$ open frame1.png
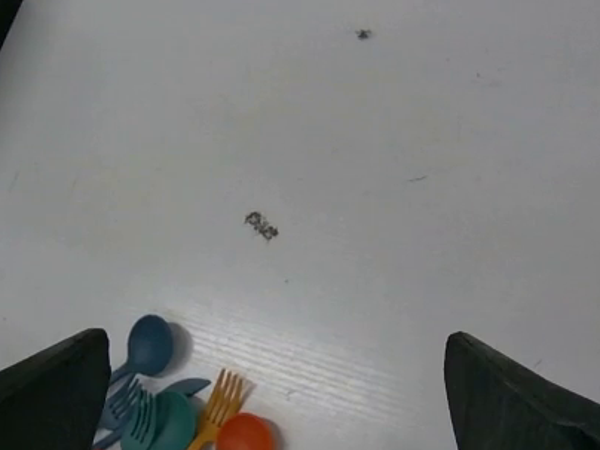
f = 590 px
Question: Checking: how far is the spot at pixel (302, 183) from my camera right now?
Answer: Roughly 42.7 cm.

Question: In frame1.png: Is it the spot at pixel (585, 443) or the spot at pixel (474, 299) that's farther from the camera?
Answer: Farther: the spot at pixel (474, 299)

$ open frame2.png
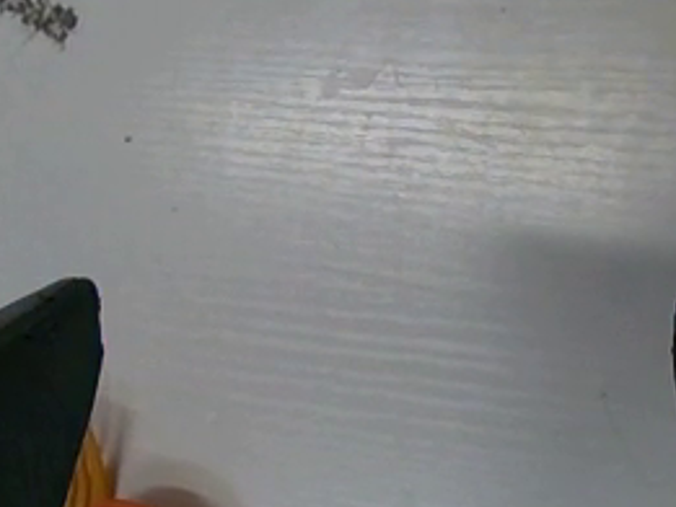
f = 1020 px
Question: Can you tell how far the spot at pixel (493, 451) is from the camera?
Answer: Maybe 23.5 cm.

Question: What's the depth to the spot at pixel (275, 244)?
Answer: Its depth is about 25.6 cm.

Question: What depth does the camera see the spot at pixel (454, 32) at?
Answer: Approximately 22.8 cm.

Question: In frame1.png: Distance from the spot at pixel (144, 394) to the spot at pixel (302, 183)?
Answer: That's roughly 18.5 cm.

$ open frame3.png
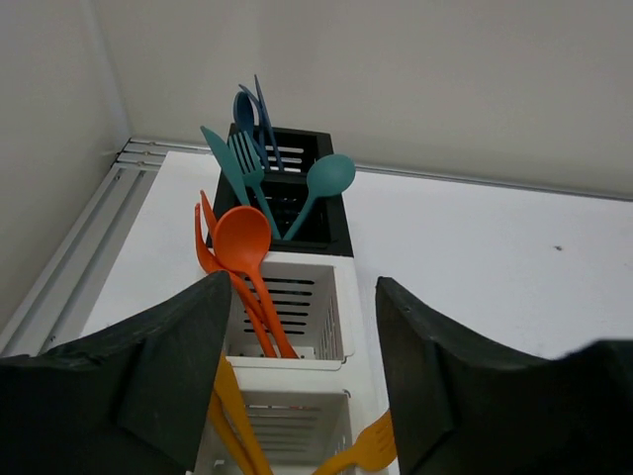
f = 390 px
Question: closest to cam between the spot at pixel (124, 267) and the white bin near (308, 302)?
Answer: The white bin near (308, 302) sits closer.

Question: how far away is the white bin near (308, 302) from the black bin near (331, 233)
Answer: About 5.6 cm.

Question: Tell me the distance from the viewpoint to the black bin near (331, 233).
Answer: It's roughly 29.9 cm from the lens.

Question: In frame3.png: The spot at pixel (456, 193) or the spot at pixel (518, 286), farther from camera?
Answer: Looks like the spot at pixel (456, 193).

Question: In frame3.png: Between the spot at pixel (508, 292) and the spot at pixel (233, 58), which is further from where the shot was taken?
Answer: The spot at pixel (233, 58) is more distant.

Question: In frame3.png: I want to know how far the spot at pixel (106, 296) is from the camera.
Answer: I'd estimate 38.0 cm.

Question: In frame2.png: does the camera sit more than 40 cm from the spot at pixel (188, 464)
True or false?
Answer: false

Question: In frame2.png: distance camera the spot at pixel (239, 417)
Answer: 26.6 cm or so.

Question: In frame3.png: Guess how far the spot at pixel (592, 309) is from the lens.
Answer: Roughly 46.6 cm from the viewpoint.

